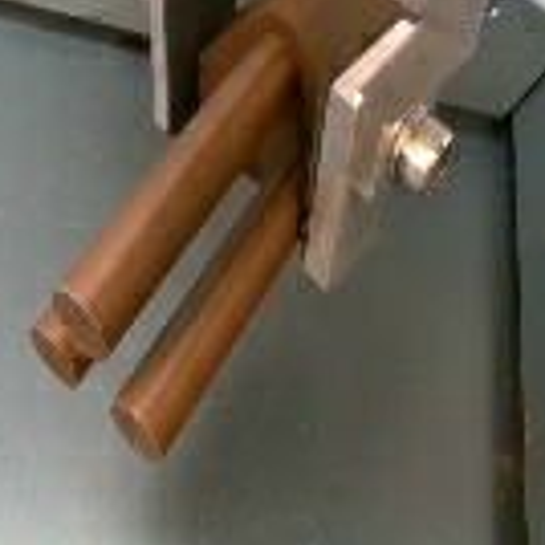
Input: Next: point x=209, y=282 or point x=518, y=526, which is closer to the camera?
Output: Point x=209, y=282 is nearer.
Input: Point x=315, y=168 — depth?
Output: Maybe 0.133 m.
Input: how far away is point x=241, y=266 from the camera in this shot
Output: 0.130 m.
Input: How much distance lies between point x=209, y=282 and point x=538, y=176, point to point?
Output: Somewhere around 0.138 m.
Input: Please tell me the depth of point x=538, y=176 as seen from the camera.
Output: That's 0.218 m.
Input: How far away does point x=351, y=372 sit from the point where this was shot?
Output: Maybe 0.194 m.
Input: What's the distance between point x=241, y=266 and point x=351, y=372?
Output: They're about 0.075 m apart.
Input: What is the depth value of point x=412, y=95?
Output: It's 0.121 m away.
